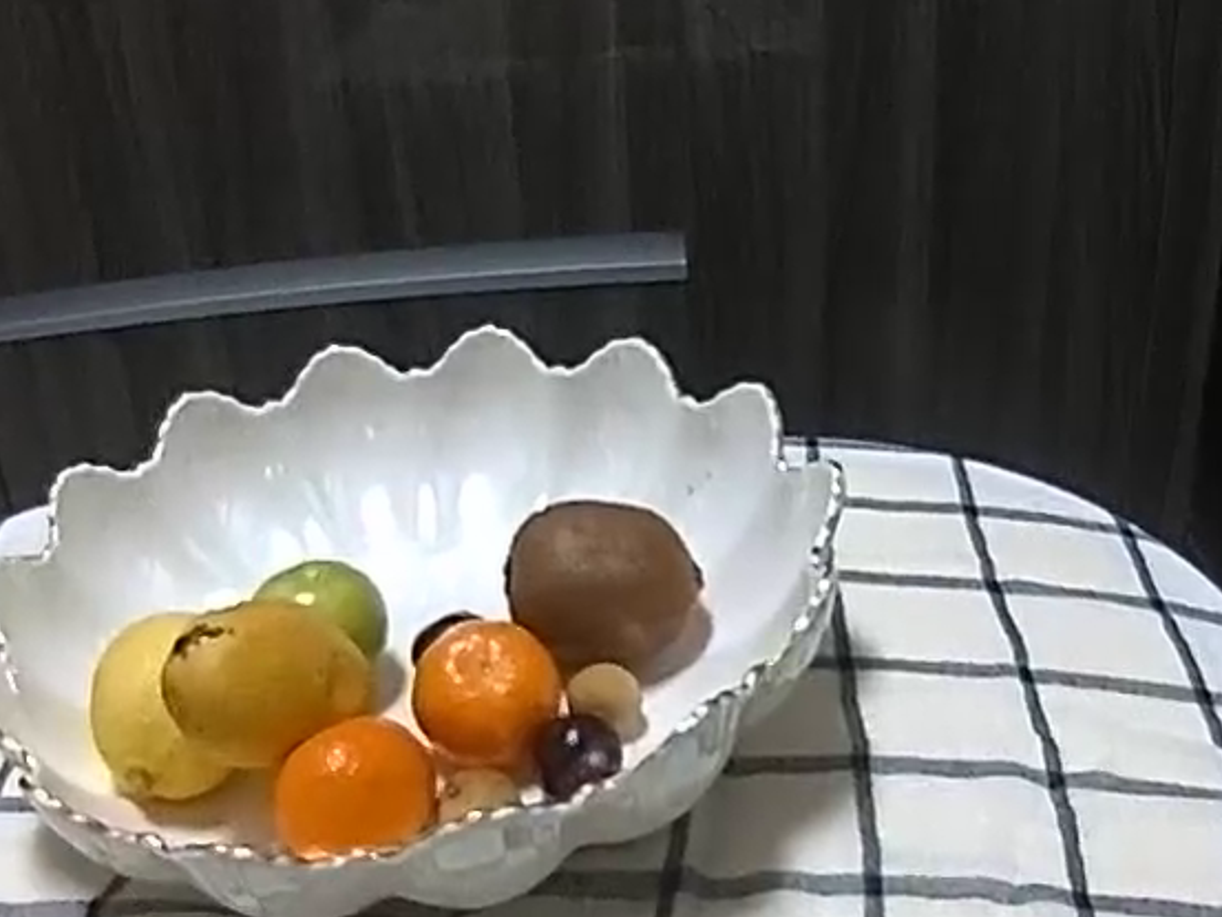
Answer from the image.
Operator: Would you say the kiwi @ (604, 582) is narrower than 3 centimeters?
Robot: nope
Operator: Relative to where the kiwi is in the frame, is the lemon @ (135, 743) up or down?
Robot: down
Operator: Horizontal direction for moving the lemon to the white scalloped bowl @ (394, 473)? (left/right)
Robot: right
